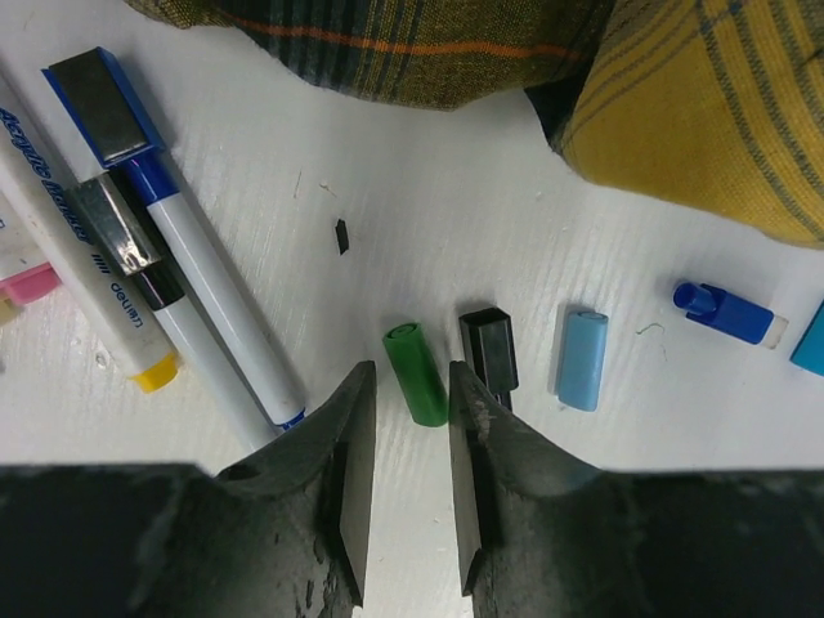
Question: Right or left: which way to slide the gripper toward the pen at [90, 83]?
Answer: left

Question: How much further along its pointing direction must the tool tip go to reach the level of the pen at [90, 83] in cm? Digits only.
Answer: 2.6

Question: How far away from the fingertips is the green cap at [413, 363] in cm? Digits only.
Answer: 0.5

